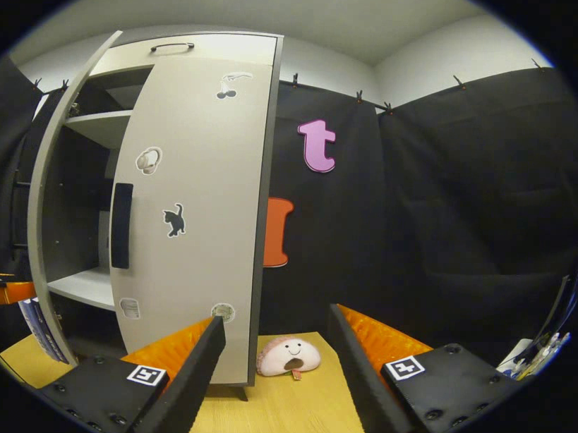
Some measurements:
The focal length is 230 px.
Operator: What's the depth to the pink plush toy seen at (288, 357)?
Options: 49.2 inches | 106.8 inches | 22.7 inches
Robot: 22.7 inches
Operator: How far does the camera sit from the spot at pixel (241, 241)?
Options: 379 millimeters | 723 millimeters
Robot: 379 millimeters
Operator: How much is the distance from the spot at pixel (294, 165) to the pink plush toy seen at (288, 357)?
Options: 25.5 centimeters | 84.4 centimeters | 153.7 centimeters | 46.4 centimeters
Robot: 84.4 centimeters
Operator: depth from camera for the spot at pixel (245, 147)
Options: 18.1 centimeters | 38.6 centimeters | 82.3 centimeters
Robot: 38.6 centimeters
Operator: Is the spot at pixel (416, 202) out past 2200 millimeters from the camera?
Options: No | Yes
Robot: No
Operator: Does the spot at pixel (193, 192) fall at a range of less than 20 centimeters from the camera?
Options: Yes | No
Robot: No
